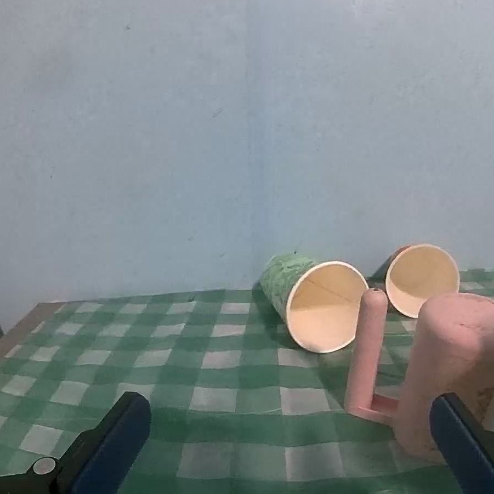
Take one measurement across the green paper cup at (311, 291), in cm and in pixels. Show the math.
True size ≈ 7.4 cm
Edges: (298, 343), (319, 263)
Apparent size = √((319 − 298)² + (343 − 263)²) = 83 px
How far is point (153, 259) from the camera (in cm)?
42.9
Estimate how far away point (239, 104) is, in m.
0.366
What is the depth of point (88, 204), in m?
0.386
